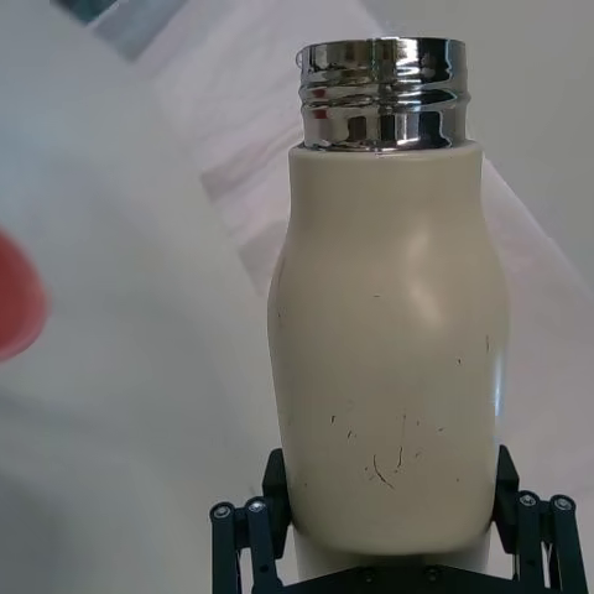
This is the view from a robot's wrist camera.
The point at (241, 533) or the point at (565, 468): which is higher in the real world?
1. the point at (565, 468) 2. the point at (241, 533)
1. the point at (565, 468)
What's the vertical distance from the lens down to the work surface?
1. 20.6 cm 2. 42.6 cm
1. 20.6 cm
